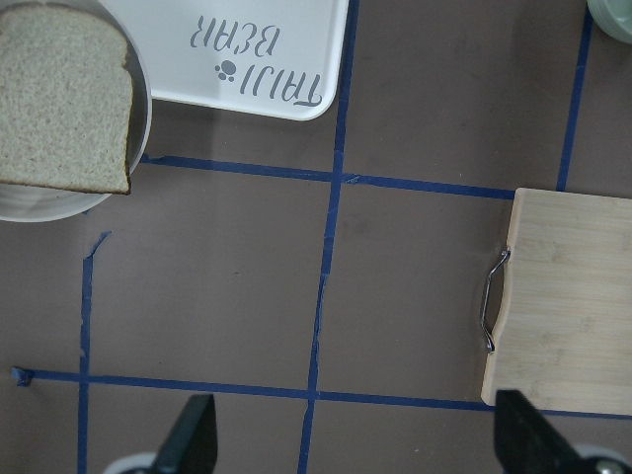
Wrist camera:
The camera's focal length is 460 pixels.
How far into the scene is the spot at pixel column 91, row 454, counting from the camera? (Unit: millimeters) 499 millimeters.
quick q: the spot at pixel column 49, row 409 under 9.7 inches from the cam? No.
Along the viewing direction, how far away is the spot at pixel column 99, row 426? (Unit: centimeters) 49.4 centimeters.
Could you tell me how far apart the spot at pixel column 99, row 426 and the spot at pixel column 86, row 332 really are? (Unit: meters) 0.107 meters.
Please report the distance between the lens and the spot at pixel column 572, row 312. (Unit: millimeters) 484 millimeters.
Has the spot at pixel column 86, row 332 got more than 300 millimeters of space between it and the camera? Yes.
